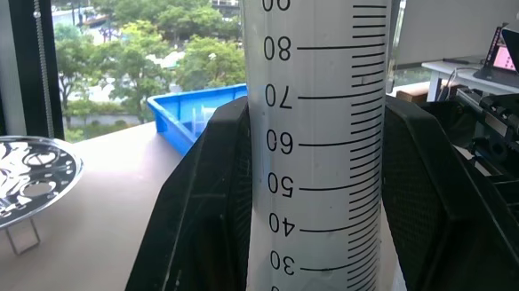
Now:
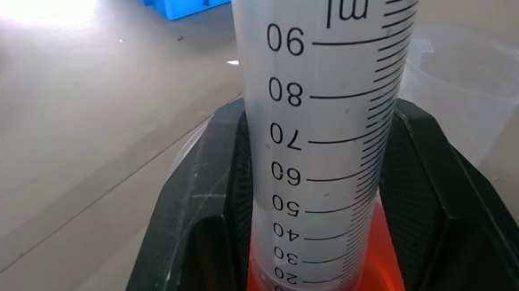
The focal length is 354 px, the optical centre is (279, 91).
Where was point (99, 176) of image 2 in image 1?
out of view
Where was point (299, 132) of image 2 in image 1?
moved
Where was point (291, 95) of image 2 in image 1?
moved
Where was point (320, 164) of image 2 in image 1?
moved
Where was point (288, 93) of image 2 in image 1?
moved
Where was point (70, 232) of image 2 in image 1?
out of view
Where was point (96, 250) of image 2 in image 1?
out of view
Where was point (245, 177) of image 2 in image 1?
on the gripper
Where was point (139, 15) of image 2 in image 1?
hidden
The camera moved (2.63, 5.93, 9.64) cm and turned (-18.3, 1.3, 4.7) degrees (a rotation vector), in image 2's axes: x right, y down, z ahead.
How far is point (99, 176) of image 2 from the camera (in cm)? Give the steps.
Same point in image 1: out of view, so can't triangulate
Estimated depth ~ 21.1 cm
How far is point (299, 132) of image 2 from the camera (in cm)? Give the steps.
Same point in image 1: it moved, so can't triangulate
Estimated depth ~ 6.7 cm
